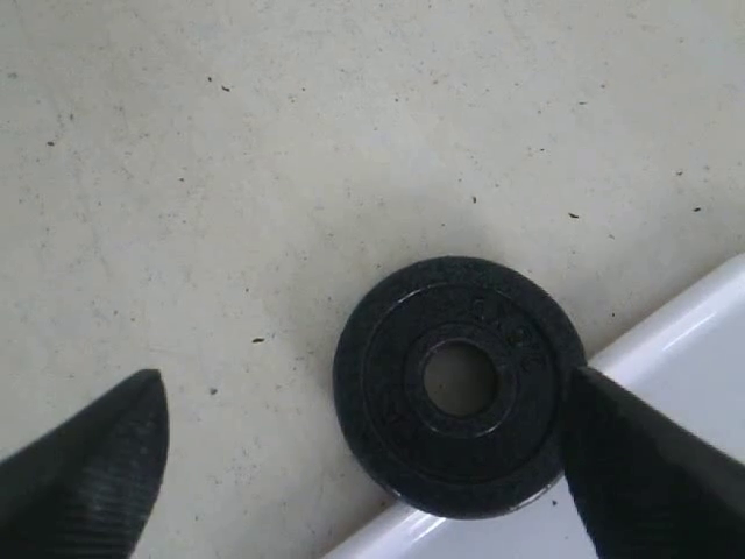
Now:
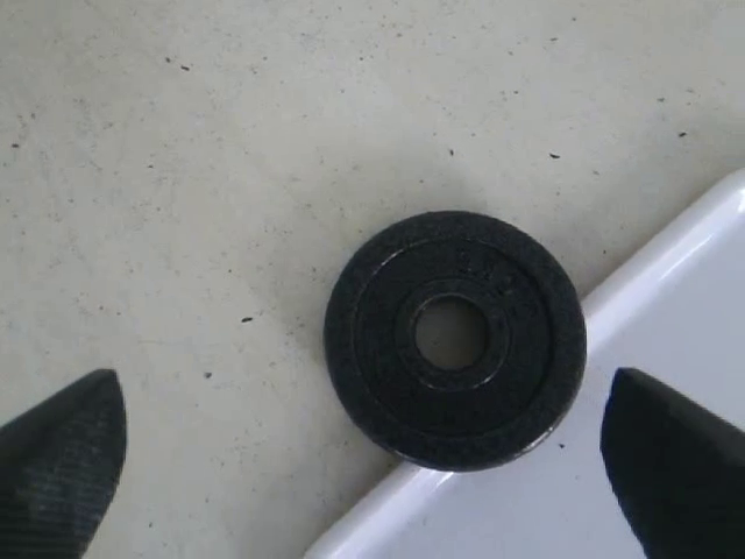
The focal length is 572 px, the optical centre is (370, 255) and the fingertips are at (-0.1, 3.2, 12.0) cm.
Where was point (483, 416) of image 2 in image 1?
[484, 465]
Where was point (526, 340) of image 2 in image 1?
[533, 394]
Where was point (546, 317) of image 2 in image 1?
[554, 373]
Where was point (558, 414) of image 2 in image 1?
[557, 471]
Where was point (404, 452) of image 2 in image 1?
[402, 493]
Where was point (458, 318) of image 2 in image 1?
[467, 364]
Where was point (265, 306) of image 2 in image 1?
[277, 329]
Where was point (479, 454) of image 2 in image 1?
[476, 503]
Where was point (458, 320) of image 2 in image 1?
[466, 367]
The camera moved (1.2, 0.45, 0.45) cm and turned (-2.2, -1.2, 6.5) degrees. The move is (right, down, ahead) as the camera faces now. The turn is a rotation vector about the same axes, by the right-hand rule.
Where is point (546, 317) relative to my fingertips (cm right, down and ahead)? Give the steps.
In image 1: (554, 373)
Lens distortion: small
With the camera's turn undone = (554, 373) rotated by (2.2, 1.2, -6.5) degrees = (577, 329)
Shift in x = 577 − 546 = 31 px
Pixels from centre = 577 − 370 = 207 px
Depth = (focal length × move right − pixels from centre × move ahead) / shift = (572 × 1.2 − 207 × 0.45) / 31 = (686.4 − 93.15) / 31 = 593.25 / 31 = 19.1 cm
Right of the camera = (x − centre x) × depth / focal length = (546 − 370) × 19.1 / 572 = 5.9 cm
Down from the camera = (y − centre y) × depth / focal length = (317 − 255) × 19.1 / 572 = 2.1 cm
From the fingertips = (right, down, depth) − fingertips = (5.9, 2.1, 19.1) − (-0.1, 3.2, 12.0) = (6.0, -1.1, 7.1) cm
Between the fingers? no
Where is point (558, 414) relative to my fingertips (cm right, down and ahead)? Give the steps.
In image 1: (557, 471)
Lens distortion: small
With the camera's turn undone = (557, 471) rotated by (2.2, 1.2, -6.5) degrees = (590, 425)
Shift in x = 590 − 558 = 32 px
Pixels from centre = 590 − 370 = 220 px
Depth = (focal length × move right − pixels from centre × move ahead) / shift = (572 × 1.2 − 220 × 0.45) / 32 = (686.4 − 99) / 32 = 587.4 / 32 = 18.4 cm
Right of the camera = (x − centre x) × depth / focal length = (558 − 370) × 18.4 / 572 = 6.0 cm
Down from the camera = (y − centre y) × depth / focal length = (414 − 255) × 18.4 / 572 = 5.1 cm
From the fingertips = (right, down, depth) − fingertips = (6.0, 5.1, 18.4) − (-0.1, 3.2, 12.0) = (6.1, 1.9, 6.4) cm
Between the fingers? no
